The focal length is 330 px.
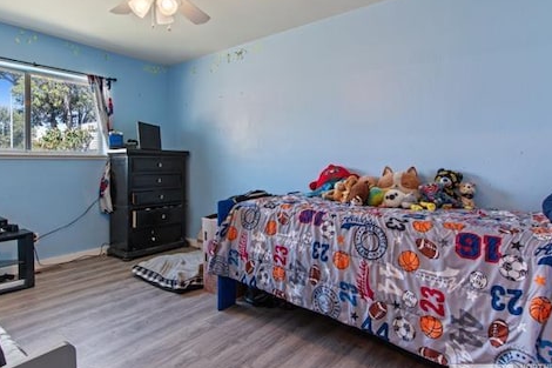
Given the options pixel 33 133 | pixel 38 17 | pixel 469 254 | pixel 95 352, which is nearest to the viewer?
pixel 469 254

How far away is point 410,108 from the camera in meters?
2.48

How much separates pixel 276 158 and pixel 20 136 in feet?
8.14

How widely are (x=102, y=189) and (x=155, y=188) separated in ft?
1.86

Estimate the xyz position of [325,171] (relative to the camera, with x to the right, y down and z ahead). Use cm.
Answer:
(41, -11, 276)

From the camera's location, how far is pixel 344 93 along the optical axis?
9.08 feet

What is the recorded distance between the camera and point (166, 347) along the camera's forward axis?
1.88 meters

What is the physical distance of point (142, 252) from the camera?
350cm

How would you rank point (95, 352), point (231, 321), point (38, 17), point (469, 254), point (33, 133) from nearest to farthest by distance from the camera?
1. point (469, 254)
2. point (95, 352)
3. point (231, 321)
4. point (38, 17)
5. point (33, 133)

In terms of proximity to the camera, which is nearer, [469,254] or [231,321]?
[469,254]

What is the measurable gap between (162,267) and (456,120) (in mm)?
2650

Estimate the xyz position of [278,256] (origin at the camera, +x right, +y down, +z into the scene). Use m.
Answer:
(0.01, 0.45, 2.10)

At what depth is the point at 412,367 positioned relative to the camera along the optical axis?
1.79 meters

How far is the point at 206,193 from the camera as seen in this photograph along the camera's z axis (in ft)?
12.7

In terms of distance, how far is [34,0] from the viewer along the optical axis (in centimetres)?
234

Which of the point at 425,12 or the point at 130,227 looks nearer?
the point at 425,12

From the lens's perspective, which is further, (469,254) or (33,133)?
(33,133)

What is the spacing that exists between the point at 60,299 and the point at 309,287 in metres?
1.91

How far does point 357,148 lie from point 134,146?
90.9 inches

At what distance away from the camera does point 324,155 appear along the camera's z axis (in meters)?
2.91

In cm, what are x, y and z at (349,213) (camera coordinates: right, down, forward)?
(41, 16, 190)

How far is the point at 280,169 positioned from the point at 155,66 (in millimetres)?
2216

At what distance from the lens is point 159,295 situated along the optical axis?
8.42ft
